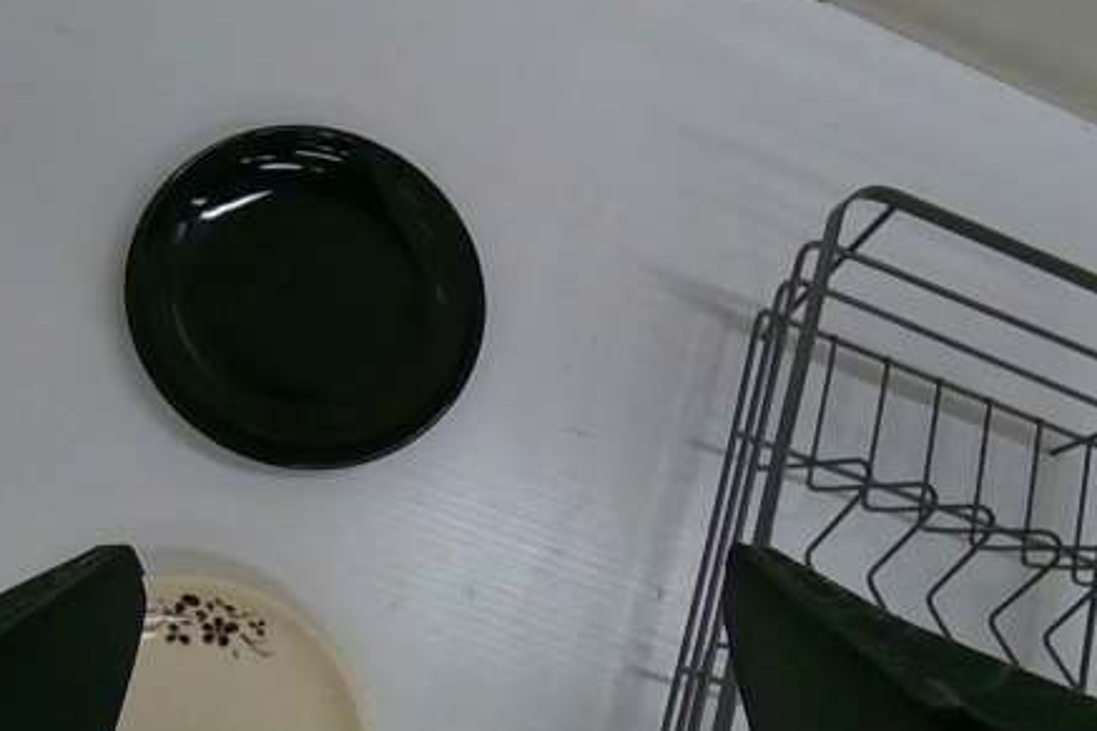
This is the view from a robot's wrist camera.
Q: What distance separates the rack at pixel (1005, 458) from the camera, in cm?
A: 50.5 cm
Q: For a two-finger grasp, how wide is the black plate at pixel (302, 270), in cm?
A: 15.1 cm
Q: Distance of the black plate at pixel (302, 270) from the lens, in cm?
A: 42.5 cm
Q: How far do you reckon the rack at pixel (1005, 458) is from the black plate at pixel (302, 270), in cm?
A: 36.8 cm
